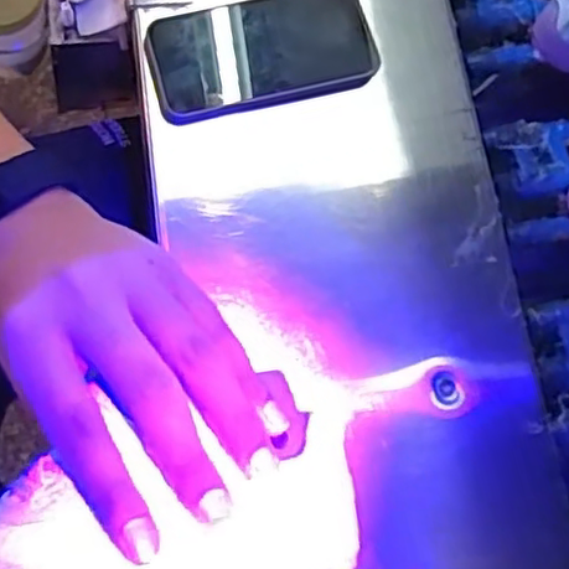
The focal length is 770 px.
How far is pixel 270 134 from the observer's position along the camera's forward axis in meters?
0.578

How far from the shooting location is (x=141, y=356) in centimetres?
26.5

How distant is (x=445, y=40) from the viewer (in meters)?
0.601

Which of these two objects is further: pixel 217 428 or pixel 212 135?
pixel 212 135

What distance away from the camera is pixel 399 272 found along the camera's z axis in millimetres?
575

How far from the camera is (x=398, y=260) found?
1.890 feet

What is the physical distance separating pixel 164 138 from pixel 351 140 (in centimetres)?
14.0

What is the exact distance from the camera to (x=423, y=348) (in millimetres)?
585

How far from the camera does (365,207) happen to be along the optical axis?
1.901ft

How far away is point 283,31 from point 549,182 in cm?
24.0

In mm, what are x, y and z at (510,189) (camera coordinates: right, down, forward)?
(172, -79, 634)

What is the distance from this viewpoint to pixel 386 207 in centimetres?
57.9

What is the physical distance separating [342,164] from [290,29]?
0.107 meters

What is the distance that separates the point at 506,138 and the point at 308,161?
0.170 metres

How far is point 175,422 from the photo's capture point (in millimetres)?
266

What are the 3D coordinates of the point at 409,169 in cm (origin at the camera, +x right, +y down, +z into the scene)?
(8.9, -8.7, 57.9)

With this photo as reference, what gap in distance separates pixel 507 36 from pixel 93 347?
51.2 centimetres

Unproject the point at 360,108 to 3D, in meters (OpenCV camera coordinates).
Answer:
(0.055, -0.133, 0.578)

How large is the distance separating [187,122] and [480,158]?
0.215 m
